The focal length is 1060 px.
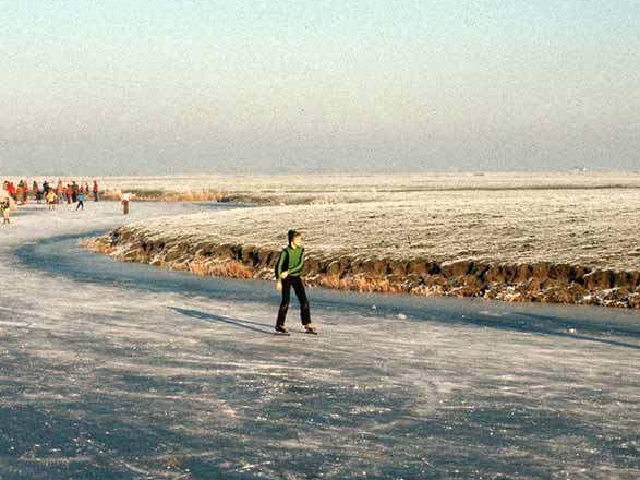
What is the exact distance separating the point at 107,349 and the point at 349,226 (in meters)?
26.9

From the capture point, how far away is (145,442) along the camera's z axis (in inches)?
429

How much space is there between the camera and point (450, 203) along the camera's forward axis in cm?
6014

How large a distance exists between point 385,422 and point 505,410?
159 cm

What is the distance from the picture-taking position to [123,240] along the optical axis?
46787mm

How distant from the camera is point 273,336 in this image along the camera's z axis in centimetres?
1954

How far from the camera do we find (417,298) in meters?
27.5

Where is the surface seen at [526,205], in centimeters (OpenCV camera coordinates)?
(1061, -177, 5458)

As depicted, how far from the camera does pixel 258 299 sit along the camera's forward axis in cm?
2700

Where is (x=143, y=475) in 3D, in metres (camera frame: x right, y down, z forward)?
(-1.58, 2.11, 9.57)

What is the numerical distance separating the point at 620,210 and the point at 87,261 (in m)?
24.1

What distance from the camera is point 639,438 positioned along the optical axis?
10953 mm

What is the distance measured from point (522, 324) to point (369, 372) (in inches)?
281

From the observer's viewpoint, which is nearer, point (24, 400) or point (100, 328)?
point (24, 400)

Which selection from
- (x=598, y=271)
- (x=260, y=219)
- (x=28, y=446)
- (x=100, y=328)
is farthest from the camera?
(x=260, y=219)

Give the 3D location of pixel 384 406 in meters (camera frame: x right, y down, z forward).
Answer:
(0.78, 2.01, 12.84)

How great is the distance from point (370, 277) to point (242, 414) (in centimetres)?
1868

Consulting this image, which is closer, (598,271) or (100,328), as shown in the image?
(100,328)

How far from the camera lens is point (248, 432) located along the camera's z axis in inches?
446

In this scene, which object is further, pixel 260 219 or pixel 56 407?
pixel 260 219

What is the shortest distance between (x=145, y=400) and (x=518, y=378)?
522cm

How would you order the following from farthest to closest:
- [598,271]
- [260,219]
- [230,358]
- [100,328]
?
[260,219] → [598,271] → [100,328] → [230,358]

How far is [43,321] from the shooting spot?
2165 cm
